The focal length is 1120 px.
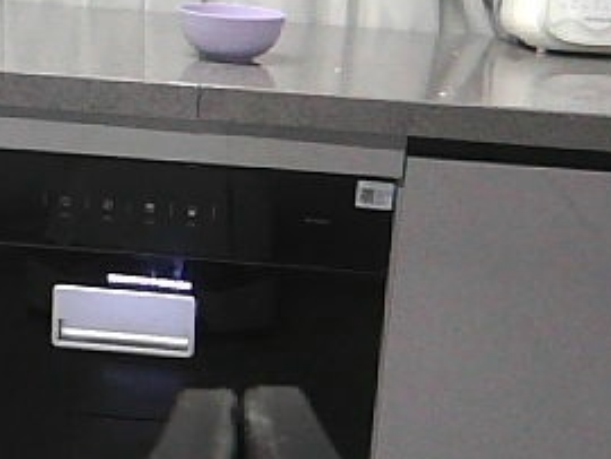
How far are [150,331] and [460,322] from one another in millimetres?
351

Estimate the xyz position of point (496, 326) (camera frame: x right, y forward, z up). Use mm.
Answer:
(213, 1283, -108)

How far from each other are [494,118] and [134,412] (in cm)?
53.4

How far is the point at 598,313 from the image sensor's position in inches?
50.19

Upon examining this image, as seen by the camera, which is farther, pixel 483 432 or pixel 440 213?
pixel 483 432

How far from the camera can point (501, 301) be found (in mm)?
1274

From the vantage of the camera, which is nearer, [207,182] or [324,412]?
[207,182]

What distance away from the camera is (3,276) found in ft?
4.18

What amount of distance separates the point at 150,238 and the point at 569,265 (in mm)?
461

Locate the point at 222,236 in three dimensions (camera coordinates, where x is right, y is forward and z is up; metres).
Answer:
(-0.092, 1.259, -0.008)

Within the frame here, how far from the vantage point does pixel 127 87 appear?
118.9 cm

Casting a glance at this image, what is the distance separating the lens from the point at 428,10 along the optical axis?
1.80 m

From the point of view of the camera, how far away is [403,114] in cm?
119.6

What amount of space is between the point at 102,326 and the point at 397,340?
1.101ft

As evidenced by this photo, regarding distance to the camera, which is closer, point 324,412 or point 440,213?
point 440,213

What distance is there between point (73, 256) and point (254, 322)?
21.8 centimetres

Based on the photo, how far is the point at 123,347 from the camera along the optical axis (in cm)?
130.1

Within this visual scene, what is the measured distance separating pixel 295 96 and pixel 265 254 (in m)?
0.19

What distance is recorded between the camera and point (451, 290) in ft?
4.17

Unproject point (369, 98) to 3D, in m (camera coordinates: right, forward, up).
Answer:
(0.068, 1.194, 0.139)

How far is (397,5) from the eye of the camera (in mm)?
1808
